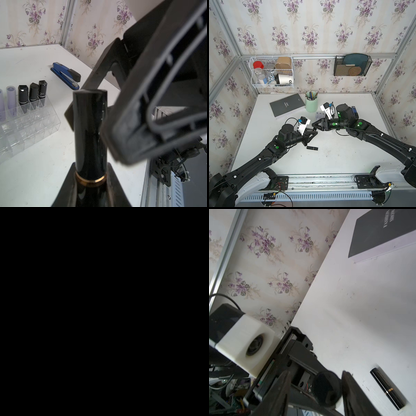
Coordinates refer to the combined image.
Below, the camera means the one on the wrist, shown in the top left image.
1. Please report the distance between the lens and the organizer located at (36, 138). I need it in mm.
300 mm or so.
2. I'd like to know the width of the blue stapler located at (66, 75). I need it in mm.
I'd estimate 64 mm.
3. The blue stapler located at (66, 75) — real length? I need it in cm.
I'd say 14.0 cm.
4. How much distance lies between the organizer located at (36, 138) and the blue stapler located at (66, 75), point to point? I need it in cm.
Best guess: 27.8 cm.
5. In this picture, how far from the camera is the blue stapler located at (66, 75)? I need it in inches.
19.5 in, roughly.
